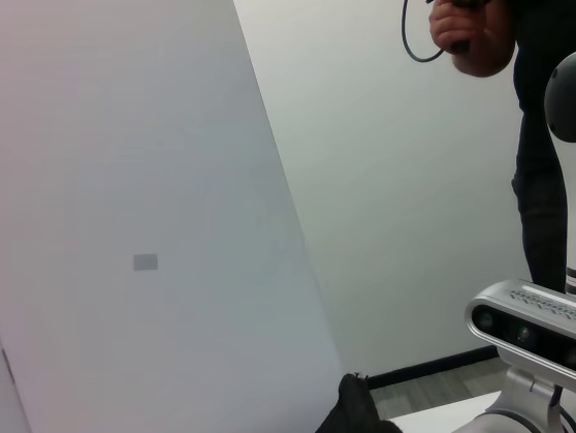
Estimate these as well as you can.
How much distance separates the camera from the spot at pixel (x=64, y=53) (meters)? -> Around 0.78 meters
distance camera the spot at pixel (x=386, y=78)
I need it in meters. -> Around 2.20 meters
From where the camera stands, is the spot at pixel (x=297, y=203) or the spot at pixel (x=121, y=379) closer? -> The spot at pixel (x=121, y=379)
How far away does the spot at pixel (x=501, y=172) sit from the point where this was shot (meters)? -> Around 2.27 meters
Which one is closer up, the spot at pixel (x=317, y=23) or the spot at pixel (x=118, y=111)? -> The spot at pixel (x=118, y=111)
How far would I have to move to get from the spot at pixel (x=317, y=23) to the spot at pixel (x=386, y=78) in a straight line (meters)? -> Around 0.30 meters
